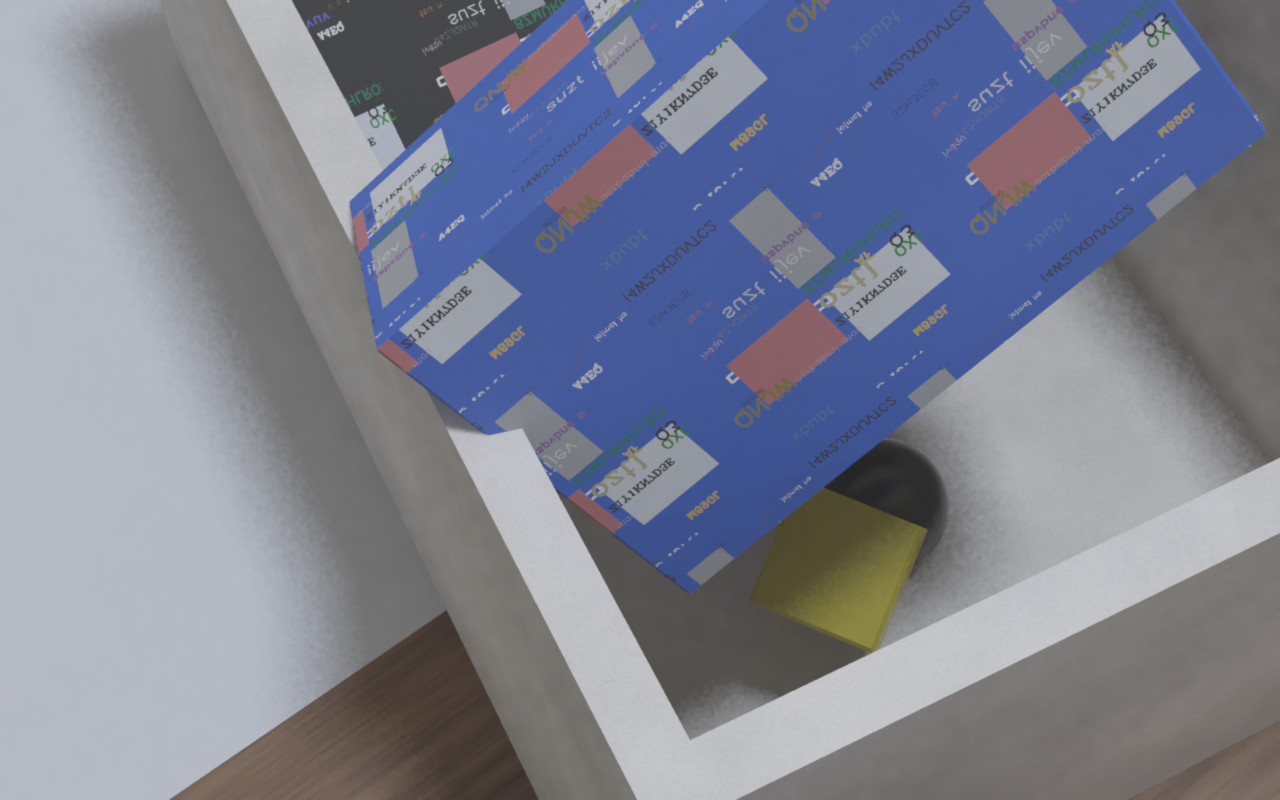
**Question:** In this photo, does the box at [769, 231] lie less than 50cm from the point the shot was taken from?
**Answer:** yes

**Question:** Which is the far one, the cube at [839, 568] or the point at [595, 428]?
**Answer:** cube at [839, 568]

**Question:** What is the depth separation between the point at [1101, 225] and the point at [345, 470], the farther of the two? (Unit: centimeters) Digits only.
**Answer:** 18.7

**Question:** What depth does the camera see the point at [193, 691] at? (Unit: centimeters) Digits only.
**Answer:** 53.6

